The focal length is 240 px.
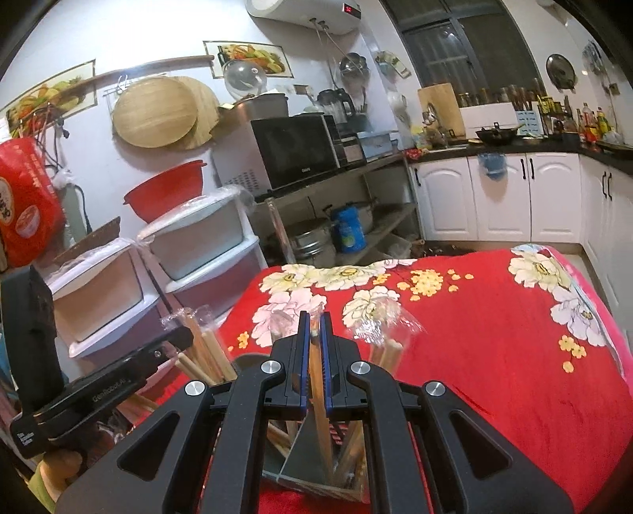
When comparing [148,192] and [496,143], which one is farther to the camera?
[496,143]

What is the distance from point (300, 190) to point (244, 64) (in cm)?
85.0

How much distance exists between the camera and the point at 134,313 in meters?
0.49

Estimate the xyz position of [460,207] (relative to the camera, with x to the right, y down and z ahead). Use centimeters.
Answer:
(97.3, -35.0, 138.3)

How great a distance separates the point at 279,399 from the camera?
7.0 cm

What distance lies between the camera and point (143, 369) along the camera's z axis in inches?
4.25

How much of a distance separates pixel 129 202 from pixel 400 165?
5.110 ft

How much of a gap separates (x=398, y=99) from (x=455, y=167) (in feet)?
2.51

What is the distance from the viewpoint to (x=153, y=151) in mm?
745

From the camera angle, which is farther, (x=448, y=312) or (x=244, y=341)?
(x=244, y=341)

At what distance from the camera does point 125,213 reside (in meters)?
0.70

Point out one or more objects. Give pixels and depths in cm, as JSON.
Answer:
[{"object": "holder", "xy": [300, 463], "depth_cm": 13.5}]

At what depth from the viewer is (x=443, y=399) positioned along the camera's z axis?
60 millimetres

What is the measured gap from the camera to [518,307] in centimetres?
27.1

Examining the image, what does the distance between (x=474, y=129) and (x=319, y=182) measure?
1561mm

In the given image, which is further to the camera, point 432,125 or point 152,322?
point 432,125

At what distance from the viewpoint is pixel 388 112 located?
1579mm

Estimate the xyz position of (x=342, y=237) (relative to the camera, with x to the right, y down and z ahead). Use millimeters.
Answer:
(121, -96, 1054)
